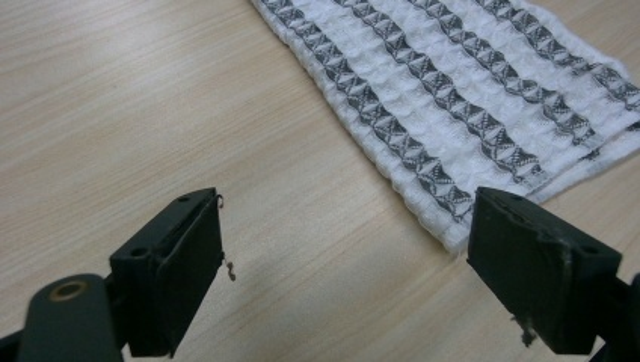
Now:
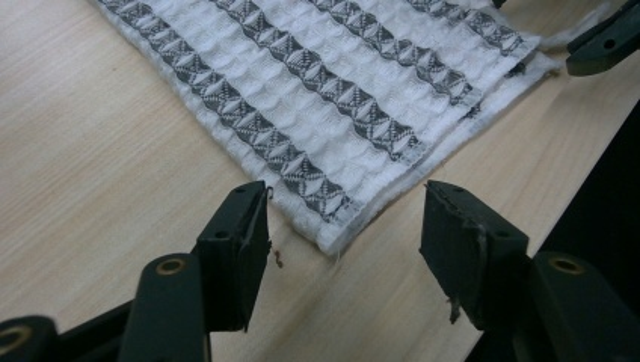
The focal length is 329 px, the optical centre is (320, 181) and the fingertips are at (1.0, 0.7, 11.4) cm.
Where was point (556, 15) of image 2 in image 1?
out of view
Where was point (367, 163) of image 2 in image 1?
[492, 180]
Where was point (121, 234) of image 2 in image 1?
[259, 197]
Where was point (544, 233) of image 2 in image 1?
out of view
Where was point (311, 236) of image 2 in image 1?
[438, 231]
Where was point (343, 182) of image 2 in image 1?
[469, 192]
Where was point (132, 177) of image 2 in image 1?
[271, 150]
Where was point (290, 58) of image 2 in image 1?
[425, 76]
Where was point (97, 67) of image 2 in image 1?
[247, 54]
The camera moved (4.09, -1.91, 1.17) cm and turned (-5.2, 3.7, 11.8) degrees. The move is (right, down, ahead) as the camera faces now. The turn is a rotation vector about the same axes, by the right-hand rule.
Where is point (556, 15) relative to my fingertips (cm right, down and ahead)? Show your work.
In image 1: out of view, so can't triangulate
Estimated depth ≈ 15.5 cm
Right of the camera ≈ 11.3 cm
Down from the camera ≈ -7.9 cm
From the fingertips = (right, down, depth) − fingertips = (11.3, -7.9, 15.5) − (1.0, 0.7, 11.4) = (10.3, -8.6, 4.1) cm
Between the fingers? no
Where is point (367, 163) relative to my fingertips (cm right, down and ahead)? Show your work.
In image 1: (492, 180)
Lens distortion: small
Corrected for the turn = (492, 180) rotated by (5.2, -3.7, -11.8) degrees = (461, 118)
Shift in x = 461 − 367 = 94 px
Pixels from centre = 461 − 320 = 141 px
Depth = (focal length × move right − pixels from centre × move ahead) ÷ shift = (329 × 4.09 − 141 × 1.17) ÷ 94 = (1345.61 − 164.97) ÷ 94 = 1180.64 ÷ 94 = 12.6 cm
Right of the camera = (x − centre x) × depth ÷ focal length = (367 − 320) × 12.6 ÷ 329 = 1.8 cm
Down from the camera = (y − centre y) × depth ÷ focal length = (163 − 181) × 12.6 ÷ 329 = -0.7 cm
From the fingertips = (right, down, depth) − fingertips = (1.8, -0.7, 12.6) − (1.0, 0.7, 11.4) = (0.8, -1.4, 1.2) cm
Between the fingers? no
